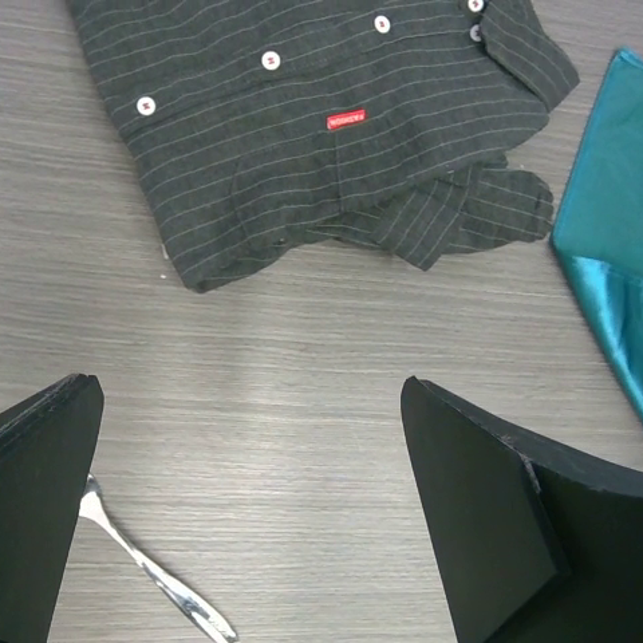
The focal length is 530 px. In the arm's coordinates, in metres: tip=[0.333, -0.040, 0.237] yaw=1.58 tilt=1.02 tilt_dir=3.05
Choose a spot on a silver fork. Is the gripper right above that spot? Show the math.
Silver fork: pixel (188, 602)
Where the gripper would land: (204, 393)
Offset right in the picture ≈ -0.010 m
Offset up in the picture ≈ -0.138 m
Picture right, in the arm's axes = (cos(yaw), sin(yaw)) = (cos(1.58), sin(1.58)) = (-0.009, 1.000)
Picture up, in the arm's axes = (-sin(yaw), cos(yaw)) = (-1.000, -0.009)
Move = offset right × picture right + offset up × picture up = -0.010 × (-0.009, 1.000) + (-0.138) × (-1.000, -0.009) = (0.138, -0.009) m
Target = tip + move = (0.333, -0.040) + (0.138, -0.009) = (0.471, -0.049) m
Length of the move = √(0.138² + (-0.009)²) = 0.138 m
Lined up (within 0.02 m)? 0.138 ≥ 0.02, so no
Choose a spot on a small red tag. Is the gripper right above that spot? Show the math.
Small red tag: pixel (346, 119)
Where the gripper would land: (204, 393)
Offset right in the picture ≈ 0.083 m
Offset up in the picture ≈ 0.171 m
Picture right, in the arm's axes = (cos(yaw), sin(yaw)) = (cos(1.58), sin(1.58)) = (-0.009, 1.000)
Picture up, in the arm's axes = (-sin(yaw), cos(yaw)) = (-1.000, -0.009)
Move = offset right × picture right + offset up × picture up = 0.083 × (-0.009, 1.000) + 0.171 × (-1.000, -0.009) = (-0.172, 0.081) m
Target = tip + move = (0.333, -0.040) + (-0.172, 0.081) = (0.161, 0.041) m
Length of the move = √((-0.172)² + 0.081²) = 0.190 m
Lined up (within 0.02 m)? 0.190 ≥ 0.02, so no
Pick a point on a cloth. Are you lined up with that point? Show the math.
Cloth: pixel (619, 240)
Where the gripper would land: (204, 393)
Offset right in the picture ≈ 0.338 m
Offset up in the picture ≈ 0.124 m
Picture right, in the arm's axes = (cos(yaw), sin(yaw)) = (cos(1.58), sin(1.58)) = (-0.009, 1.000)
Picture up, in the arm's axes = (-sin(yaw), cos(yaw)) = (-1.000, -0.009)
Move = offset right × picture right + offset up × picture up = 0.338 × (-0.009, 1.000) + 0.124 × (-1.000, -0.009) = (-0.127, 0.337) m
Target = tip + move = (0.333, -0.040) + (-0.127, 0.337) = (0.206, 0.297) m
Length of the move = √((-0.127)² + 0.337²) = 0.360 m
Lined up (within 0.02 m)? 0.360 ≥ 0.02, so no
